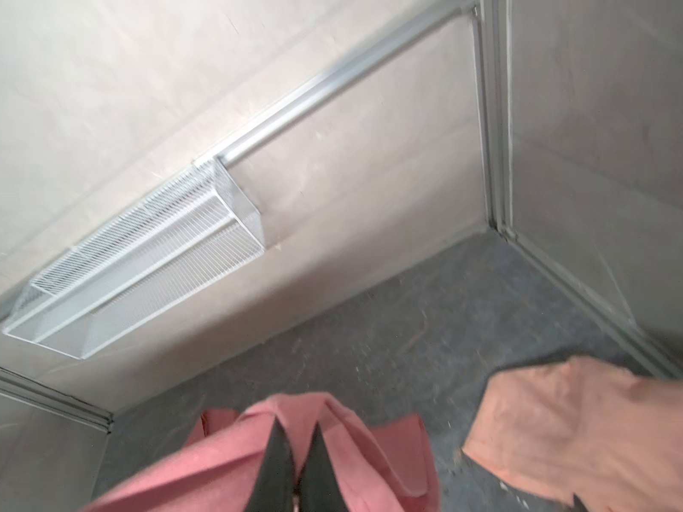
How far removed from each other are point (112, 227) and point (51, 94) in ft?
0.622

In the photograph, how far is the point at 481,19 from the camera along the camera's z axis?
1.444ft

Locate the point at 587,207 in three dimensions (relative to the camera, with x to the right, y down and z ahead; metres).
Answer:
(0.362, -0.068, 0.494)

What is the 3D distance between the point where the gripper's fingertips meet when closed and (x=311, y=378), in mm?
550

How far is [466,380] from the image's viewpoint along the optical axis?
0.506m

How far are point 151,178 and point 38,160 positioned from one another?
0.156m

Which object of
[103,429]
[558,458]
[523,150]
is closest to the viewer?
[558,458]

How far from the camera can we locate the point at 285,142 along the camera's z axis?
18.74 inches

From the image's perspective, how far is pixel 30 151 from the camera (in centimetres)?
35.8

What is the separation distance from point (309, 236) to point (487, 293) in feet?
1.167

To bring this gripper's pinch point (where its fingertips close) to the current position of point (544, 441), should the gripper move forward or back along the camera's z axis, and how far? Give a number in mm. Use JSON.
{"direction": "forward", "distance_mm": 286}

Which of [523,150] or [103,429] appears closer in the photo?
[523,150]

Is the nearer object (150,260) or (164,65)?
(164,65)

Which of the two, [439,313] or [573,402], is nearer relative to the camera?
[573,402]

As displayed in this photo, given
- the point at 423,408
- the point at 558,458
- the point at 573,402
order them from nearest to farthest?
the point at 558,458 → the point at 573,402 → the point at 423,408

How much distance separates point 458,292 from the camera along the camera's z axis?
60.9cm

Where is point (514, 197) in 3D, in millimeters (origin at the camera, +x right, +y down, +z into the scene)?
(342, -111, 643)

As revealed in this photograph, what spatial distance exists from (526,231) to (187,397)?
87.1cm

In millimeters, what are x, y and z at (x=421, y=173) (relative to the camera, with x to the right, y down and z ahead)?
(149, -151, 592)

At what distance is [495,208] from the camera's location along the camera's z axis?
0.672 m

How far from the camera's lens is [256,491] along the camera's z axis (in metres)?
0.059

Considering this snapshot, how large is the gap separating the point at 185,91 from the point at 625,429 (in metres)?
0.641

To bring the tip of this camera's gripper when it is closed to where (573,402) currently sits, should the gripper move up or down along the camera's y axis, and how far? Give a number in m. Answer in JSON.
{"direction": "down", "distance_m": 0.113}

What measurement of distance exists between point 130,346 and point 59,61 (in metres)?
0.583

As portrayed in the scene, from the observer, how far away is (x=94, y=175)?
0.405 metres

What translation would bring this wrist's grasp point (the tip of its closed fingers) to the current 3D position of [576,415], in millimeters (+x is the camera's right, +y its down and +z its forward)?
(279, 120, 280)

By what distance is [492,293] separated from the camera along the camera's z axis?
58.5 cm
